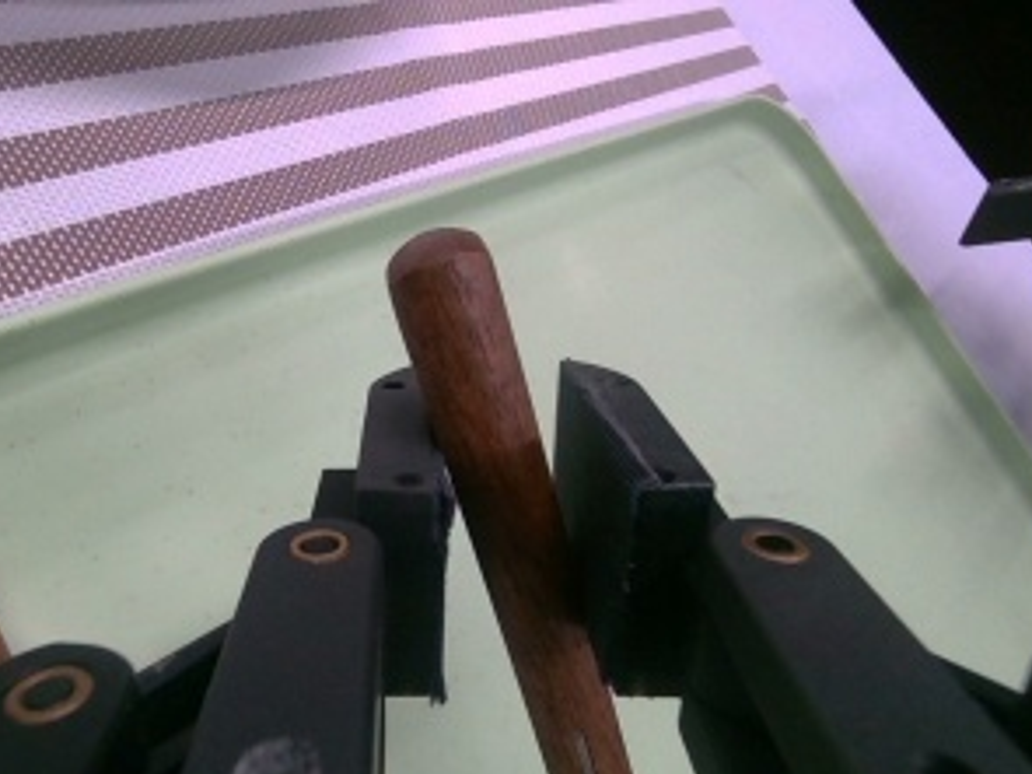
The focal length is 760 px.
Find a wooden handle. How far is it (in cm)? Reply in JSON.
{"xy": [442, 274], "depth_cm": 7.7}
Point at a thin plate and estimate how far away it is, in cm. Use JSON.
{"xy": [124, 429], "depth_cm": 14.3}
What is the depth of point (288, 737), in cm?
5.0
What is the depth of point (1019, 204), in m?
0.281
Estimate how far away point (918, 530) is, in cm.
27.3
